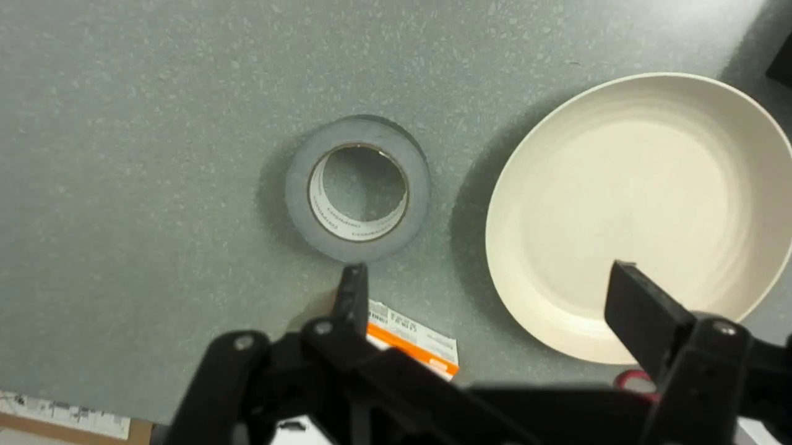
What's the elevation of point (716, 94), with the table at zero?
0.034m
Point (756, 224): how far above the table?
0.025m
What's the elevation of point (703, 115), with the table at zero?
0.019m
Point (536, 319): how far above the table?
0.025m
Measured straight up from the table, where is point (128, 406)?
0.000m
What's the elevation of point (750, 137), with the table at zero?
0.029m
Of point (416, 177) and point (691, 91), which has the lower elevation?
point (691, 91)
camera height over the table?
0.403m
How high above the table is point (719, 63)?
0.000m
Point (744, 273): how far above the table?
0.029m
